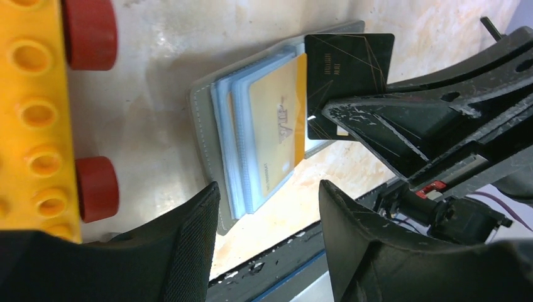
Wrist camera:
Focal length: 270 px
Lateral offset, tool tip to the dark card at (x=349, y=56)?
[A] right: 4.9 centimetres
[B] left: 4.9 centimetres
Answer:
A
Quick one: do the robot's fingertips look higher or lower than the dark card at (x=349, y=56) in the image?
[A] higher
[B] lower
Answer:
B
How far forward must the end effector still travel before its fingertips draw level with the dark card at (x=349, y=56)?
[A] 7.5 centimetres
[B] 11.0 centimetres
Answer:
A
